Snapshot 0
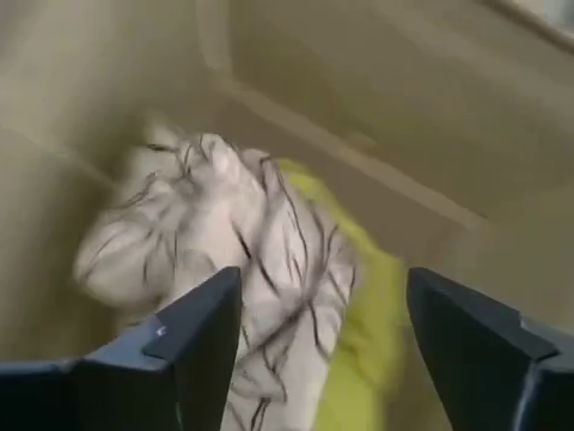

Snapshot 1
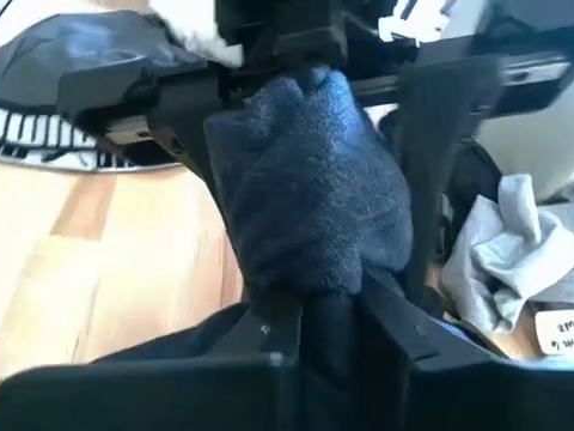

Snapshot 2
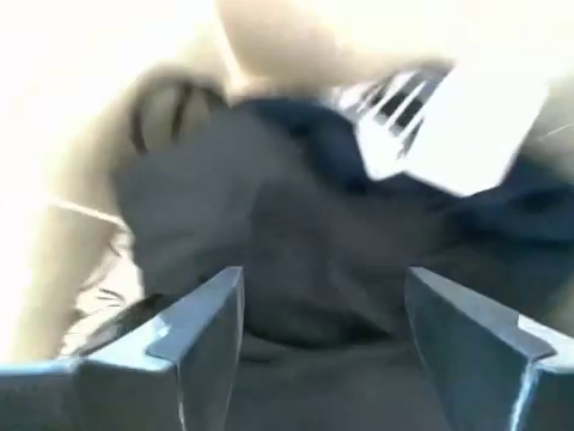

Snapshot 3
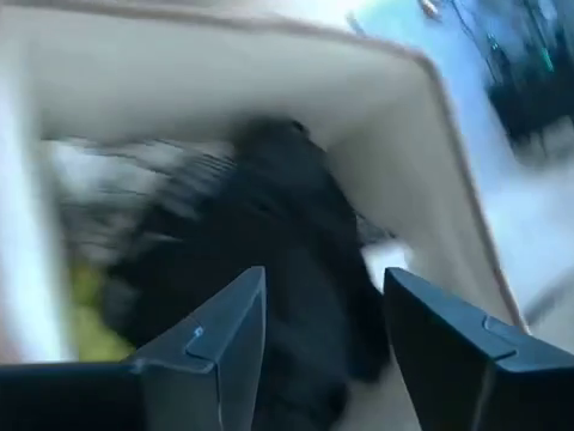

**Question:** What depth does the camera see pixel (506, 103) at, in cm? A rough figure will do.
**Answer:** 261

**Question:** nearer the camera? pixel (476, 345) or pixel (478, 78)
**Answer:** pixel (476, 345)

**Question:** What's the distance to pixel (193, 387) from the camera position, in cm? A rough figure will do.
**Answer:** 5

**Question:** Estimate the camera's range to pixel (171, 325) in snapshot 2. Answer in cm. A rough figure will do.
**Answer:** 7

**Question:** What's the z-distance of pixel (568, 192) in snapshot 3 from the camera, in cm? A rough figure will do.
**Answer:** 269

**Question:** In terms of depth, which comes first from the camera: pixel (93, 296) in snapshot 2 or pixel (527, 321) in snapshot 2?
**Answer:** pixel (527, 321) in snapshot 2

